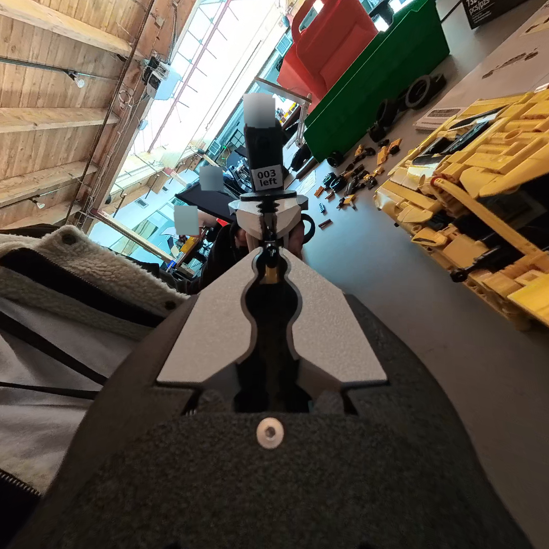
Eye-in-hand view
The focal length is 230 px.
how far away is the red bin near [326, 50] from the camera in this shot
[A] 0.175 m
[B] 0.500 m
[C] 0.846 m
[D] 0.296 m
[C]
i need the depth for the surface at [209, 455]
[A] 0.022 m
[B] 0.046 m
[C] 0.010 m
[B]
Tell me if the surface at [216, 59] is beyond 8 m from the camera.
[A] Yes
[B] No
[B]
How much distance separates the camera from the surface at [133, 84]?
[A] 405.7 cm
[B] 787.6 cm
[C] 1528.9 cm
[A]
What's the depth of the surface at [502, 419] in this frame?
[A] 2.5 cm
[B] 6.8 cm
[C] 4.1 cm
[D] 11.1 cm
[D]
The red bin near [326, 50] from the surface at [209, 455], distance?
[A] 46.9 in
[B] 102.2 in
[A]
